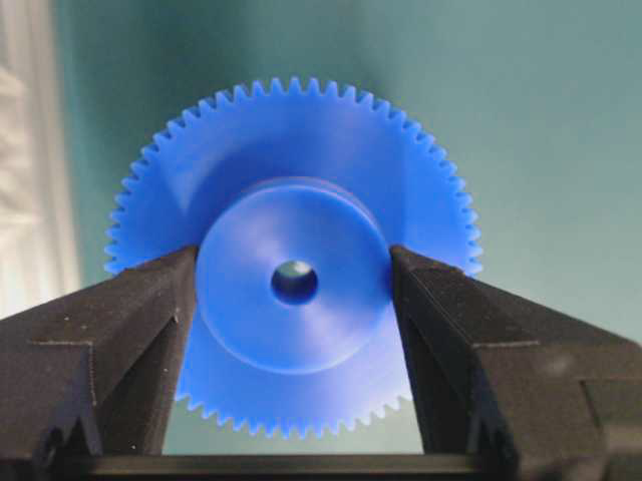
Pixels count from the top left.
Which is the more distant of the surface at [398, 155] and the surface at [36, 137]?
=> The surface at [36, 137].
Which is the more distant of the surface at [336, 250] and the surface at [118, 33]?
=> The surface at [118, 33].
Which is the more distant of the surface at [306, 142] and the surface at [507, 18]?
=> The surface at [507, 18].
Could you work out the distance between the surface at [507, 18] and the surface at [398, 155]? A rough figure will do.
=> 9cm.
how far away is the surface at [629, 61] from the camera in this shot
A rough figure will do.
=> 23cm.
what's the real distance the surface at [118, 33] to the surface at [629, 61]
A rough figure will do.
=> 18cm.
